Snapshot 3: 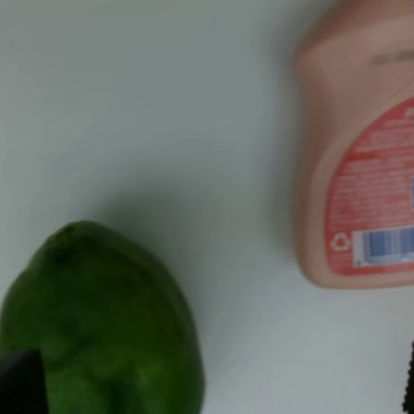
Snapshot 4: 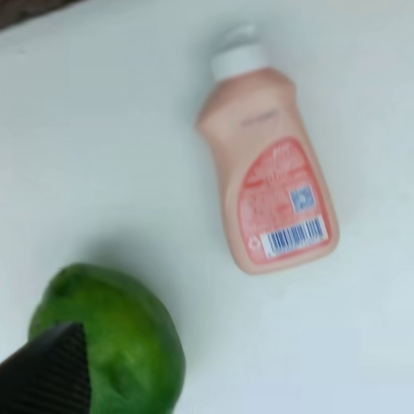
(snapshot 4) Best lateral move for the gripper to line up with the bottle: right.
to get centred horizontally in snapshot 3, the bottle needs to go left.
